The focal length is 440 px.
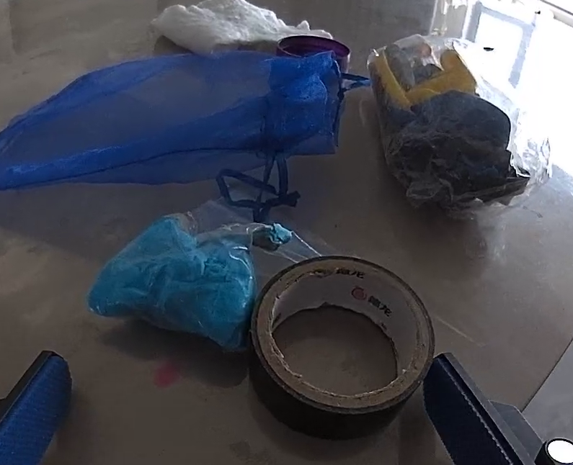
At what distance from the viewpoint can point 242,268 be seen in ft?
0.370

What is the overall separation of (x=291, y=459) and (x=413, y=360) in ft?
0.127

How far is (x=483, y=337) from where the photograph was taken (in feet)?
0.420

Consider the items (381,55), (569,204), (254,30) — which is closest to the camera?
(569,204)

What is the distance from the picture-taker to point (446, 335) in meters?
0.128

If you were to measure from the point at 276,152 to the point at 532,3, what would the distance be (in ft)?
12.473

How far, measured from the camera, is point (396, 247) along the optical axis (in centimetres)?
15.5

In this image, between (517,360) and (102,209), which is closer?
(517,360)

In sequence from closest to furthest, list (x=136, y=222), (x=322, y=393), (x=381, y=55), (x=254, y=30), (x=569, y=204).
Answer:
(x=322, y=393), (x=136, y=222), (x=569, y=204), (x=381, y=55), (x=254, y=30)

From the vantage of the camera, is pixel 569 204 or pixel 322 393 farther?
pixel 569 204

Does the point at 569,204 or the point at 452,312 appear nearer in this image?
the point at 452,312

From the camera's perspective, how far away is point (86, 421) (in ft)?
0.321

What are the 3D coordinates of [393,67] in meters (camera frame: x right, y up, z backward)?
(0.056, 0.084, -0.211)

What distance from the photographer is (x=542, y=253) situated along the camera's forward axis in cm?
15.9

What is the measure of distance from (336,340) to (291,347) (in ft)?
0.043

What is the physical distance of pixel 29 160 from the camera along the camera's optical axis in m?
0.156

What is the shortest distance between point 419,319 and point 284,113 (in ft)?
0.261

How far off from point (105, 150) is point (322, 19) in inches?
11.14

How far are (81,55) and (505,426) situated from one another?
1.058ft

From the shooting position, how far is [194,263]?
0.364 ft

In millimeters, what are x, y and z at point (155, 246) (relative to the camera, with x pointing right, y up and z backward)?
(-35, -4, -116)

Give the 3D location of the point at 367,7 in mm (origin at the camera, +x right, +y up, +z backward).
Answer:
(89, 233, -416)

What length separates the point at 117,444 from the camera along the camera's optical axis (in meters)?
0.095
